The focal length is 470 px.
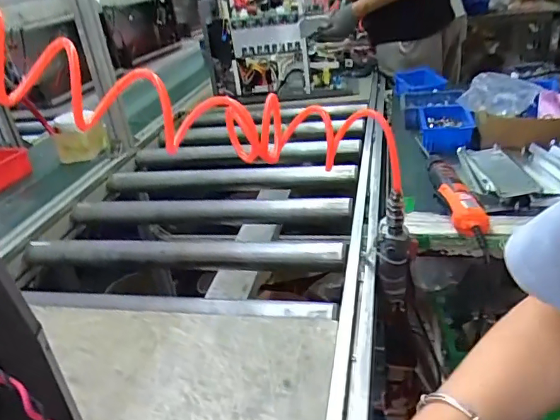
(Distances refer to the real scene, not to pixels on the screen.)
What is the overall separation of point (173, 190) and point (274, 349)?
2.058 feet

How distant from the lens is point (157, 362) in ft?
1.836

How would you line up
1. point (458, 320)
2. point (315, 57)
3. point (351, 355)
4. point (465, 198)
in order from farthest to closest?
1. point (315, 57)
2. point (458, 320)
3. point (465, 198)
4. point (351, 355)

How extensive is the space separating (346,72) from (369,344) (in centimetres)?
121.5

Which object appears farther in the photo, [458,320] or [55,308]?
[458,320]

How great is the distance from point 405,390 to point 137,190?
28.54 inches

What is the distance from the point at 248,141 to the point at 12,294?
30.6 centimetres

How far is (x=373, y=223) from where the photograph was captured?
76.9 cm

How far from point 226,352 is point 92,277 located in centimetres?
94.1

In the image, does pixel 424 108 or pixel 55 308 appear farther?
pixel 424 108

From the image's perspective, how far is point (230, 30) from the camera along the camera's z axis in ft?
4.890

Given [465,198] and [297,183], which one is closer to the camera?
[465,198]

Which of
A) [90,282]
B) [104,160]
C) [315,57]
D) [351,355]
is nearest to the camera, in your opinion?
[351,355]

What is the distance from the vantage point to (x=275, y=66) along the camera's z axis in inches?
63.38

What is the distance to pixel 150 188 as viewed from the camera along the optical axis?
1.111 meters

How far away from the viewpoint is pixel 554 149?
791 mm

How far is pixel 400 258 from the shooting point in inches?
25.03

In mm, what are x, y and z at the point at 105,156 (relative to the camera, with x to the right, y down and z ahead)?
(-450, -139, 1225)

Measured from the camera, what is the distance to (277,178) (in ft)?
3.401

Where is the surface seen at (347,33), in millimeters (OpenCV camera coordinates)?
(287, -753, 2025)

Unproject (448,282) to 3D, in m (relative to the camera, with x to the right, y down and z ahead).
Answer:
(0.366, 0.157, 1.030)

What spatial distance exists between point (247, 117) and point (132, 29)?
2178mm

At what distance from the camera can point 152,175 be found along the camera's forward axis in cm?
108.0
